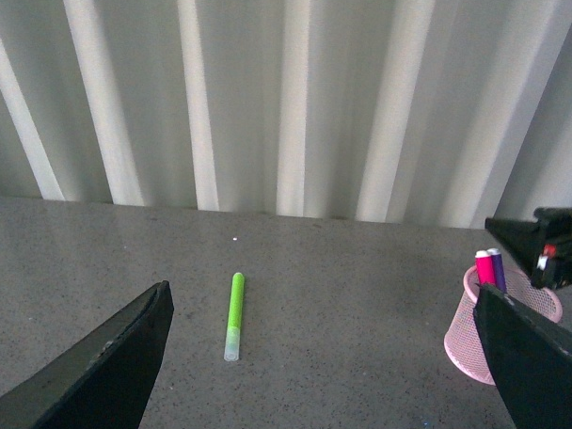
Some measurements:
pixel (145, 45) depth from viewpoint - 56.8 cm
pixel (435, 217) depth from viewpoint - 70.5 cm
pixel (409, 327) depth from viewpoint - 46.1 cm
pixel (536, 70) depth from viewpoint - 51.8 cm
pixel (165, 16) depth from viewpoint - 54.6 cm
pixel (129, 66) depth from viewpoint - 56.9 cm
